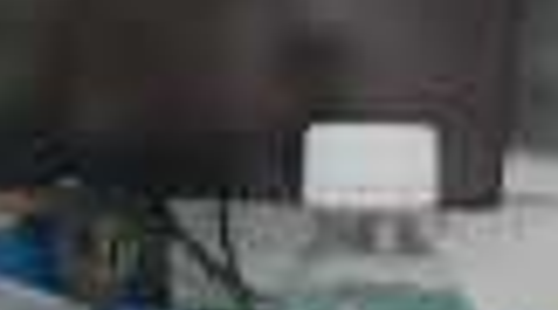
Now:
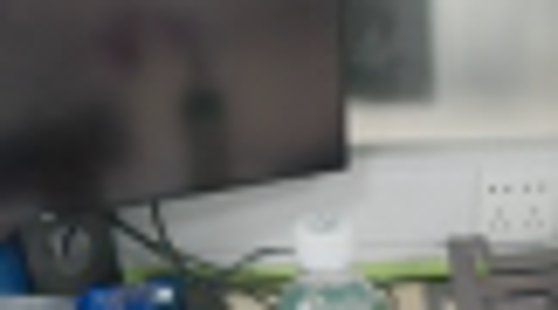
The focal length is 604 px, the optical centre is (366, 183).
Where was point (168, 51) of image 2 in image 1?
out of view
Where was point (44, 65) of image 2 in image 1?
out of view
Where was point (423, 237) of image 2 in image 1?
out of view
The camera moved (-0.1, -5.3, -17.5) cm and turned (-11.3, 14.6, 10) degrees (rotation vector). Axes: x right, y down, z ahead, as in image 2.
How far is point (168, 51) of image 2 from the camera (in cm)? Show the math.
Match in image 1: out of view, so can't triangulate
Estimated depth: about 46.6 cm
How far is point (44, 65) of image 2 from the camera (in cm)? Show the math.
Match in image 1: out of view, so can't triangulate
Estimated depth: about 43.2 cm
